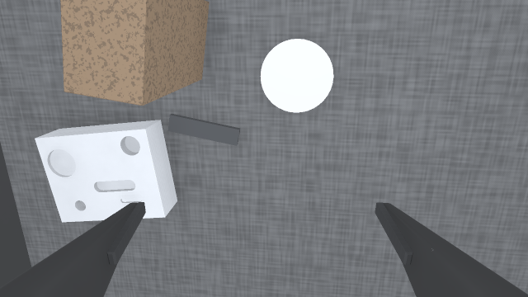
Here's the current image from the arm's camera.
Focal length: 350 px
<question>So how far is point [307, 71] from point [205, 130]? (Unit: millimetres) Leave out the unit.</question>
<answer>150</answer>
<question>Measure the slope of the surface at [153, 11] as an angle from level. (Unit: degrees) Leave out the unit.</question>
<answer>90</answer>
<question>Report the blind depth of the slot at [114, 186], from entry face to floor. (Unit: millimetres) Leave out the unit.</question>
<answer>6</answer>
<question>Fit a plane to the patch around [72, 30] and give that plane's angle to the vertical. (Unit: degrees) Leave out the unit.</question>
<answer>90</answer>
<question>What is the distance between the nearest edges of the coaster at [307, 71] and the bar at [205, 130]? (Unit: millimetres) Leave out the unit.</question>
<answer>54</answer>
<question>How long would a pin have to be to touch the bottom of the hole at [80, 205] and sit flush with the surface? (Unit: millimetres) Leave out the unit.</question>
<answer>12</answer>
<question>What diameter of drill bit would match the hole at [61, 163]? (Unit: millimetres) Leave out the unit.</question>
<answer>38</answer>
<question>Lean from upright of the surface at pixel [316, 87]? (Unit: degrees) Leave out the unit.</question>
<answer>90</answer>
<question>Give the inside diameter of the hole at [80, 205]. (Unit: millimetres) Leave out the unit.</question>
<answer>15</answer>
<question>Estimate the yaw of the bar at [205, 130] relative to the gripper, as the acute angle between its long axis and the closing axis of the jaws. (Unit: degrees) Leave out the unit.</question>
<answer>10</answer>
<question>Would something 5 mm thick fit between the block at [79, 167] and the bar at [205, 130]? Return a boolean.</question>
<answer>true</answer>
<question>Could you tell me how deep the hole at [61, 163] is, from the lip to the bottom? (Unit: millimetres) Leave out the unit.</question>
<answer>5</answer>
